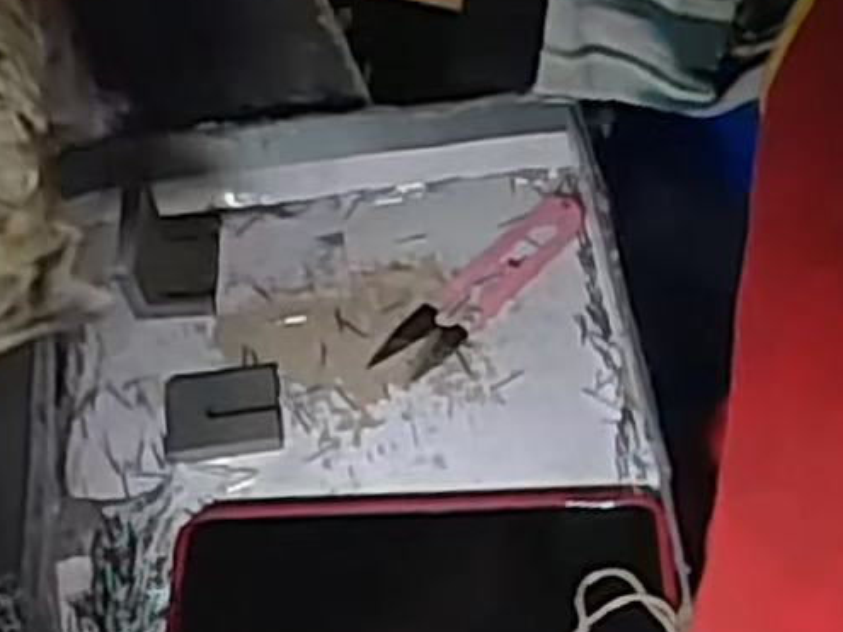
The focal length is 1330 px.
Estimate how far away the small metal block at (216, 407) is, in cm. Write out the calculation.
Edge pixels: (163, 413), (282, 413)
Physical size ≈ 4.2 cm
Apparent size = 282 − 163 = 119 px
Distance from the camera = focal length × physical size ÷ apparent size = 1330 × 4.2 ÷ 119 = 46.9 cm
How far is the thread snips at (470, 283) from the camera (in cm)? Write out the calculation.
Edge pixels: (373, 370), (574, 192)
Physical size ≈ 10.0 cm
Apparent size = √((574 − 373)² + (370 − 192)²) = 268 px
Distance from the camera = focal length × physical size ÷ apparent size = 1330 × 10.0 ÷ 268 = 49.6 cm
